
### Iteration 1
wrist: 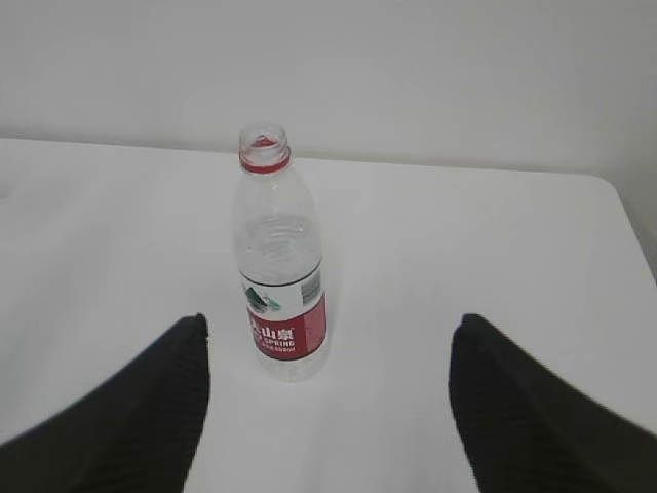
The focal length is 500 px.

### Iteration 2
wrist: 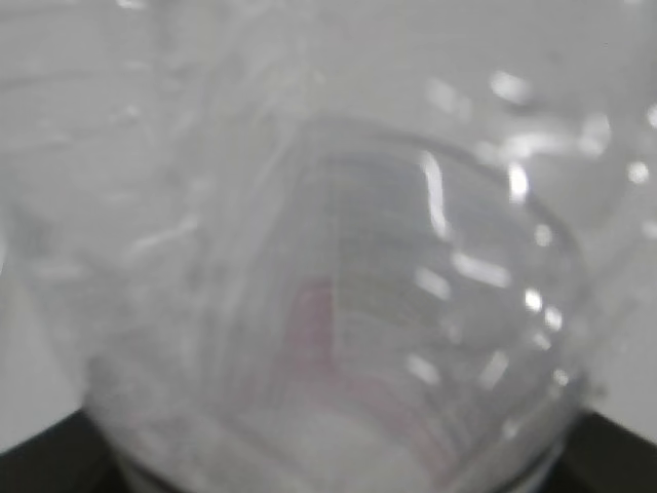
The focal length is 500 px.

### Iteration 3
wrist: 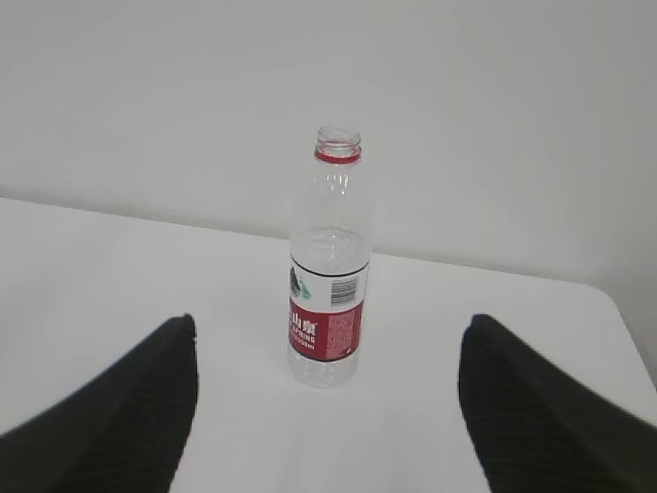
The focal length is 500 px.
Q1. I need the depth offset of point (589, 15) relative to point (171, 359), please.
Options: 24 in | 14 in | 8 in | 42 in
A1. 14 in

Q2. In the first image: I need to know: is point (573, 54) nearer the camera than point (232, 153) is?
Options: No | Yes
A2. Yes

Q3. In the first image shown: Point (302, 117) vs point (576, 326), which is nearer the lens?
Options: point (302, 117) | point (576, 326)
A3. point (576, 326)

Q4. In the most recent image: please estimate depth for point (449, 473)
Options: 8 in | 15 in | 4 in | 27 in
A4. 15 in

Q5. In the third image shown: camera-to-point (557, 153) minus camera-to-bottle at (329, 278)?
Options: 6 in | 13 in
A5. 6 in

